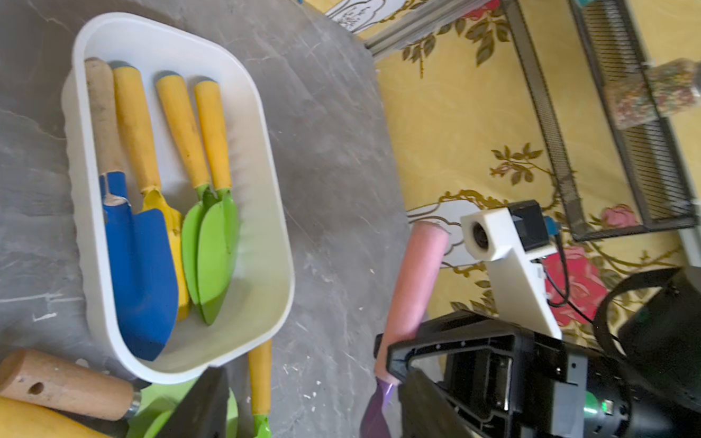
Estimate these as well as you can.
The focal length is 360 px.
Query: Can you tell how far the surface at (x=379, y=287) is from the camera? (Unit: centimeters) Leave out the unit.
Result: 58.7
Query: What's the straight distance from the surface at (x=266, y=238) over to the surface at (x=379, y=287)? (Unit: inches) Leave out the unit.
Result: 11.6
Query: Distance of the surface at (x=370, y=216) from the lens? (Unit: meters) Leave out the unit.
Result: 0.610
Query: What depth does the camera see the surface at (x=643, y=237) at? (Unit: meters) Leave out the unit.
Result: 0.620
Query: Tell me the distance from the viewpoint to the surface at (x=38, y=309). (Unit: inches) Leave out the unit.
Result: 8.3
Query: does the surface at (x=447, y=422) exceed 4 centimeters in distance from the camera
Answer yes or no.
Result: Yes.
